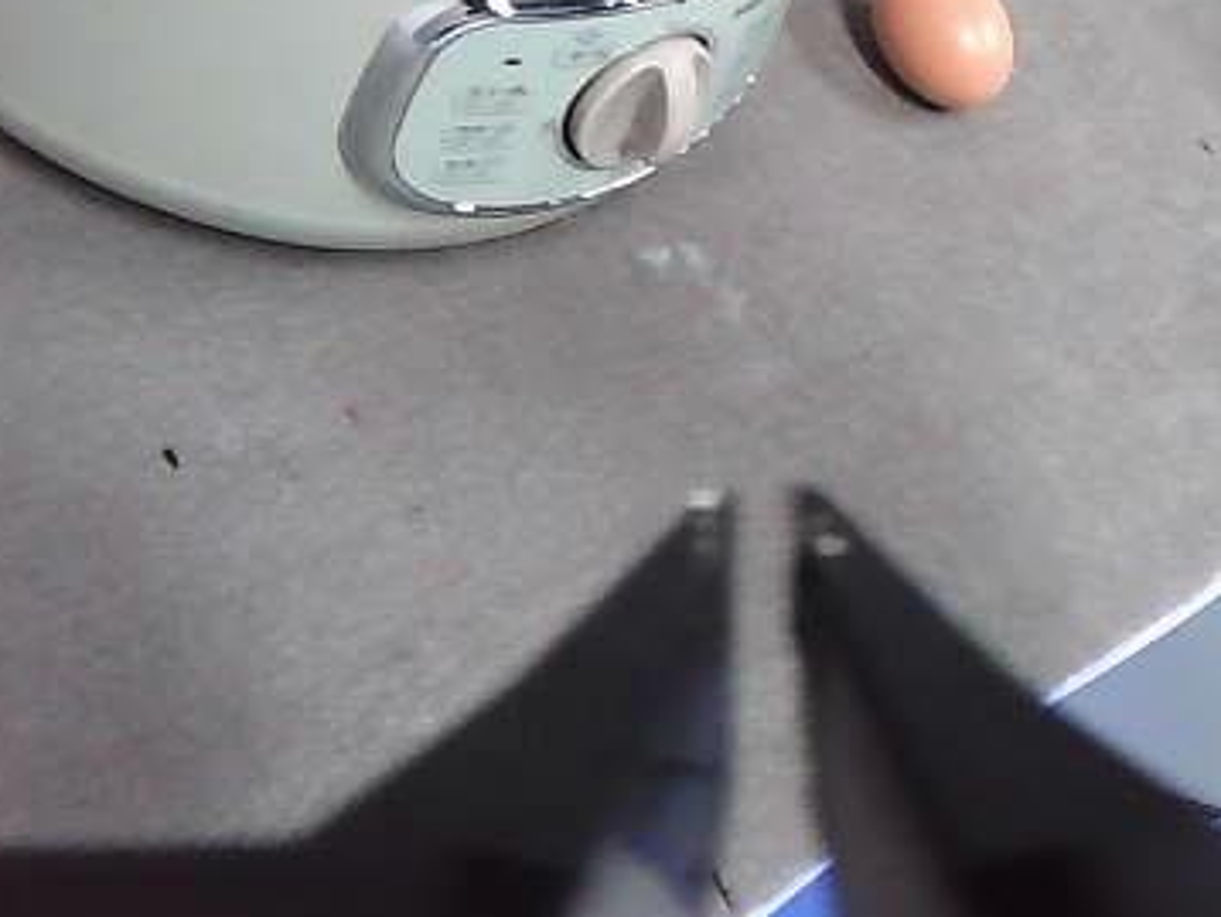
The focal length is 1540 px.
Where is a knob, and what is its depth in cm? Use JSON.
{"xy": [639, 114], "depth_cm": 35.4}
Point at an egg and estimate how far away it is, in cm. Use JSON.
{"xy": [939, 25], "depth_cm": 51.6}
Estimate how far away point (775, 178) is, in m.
0.483
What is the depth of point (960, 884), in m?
0.070
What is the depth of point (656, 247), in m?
0.447
